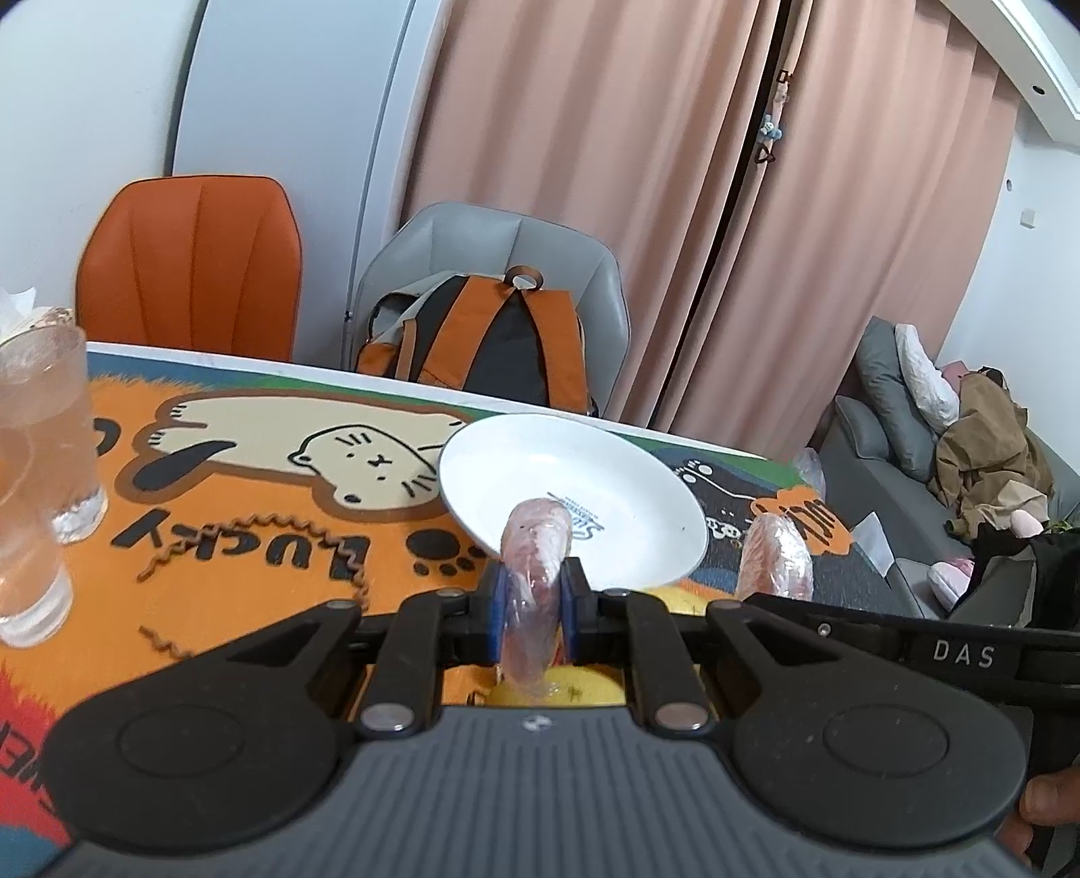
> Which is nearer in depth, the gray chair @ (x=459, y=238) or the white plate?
white plate
